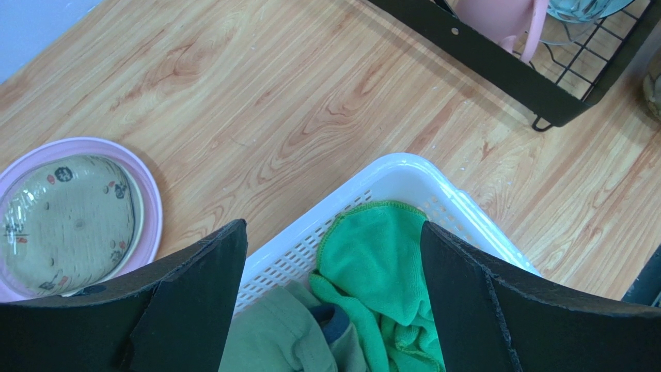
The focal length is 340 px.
Prompt: If the goal is to get the pink plate seen at (x=65, y=148) nearer the photo's vertical midline, should I tap its left or right side?
a. right
b. left
Response: b

Prompt: Are both of these false from the camera's view: 'the mug seen at (x=501, y=18) is right of the gripper' and 'the gripper is left of the mug seen at (x=501, y=18)'?
a. yes
b. no
Response: b

Prompt: Turned upside down by a half turn, would the image show the pink plate seen at (x=65, y=148) in its right half?
a. yes
b. no
Response: a

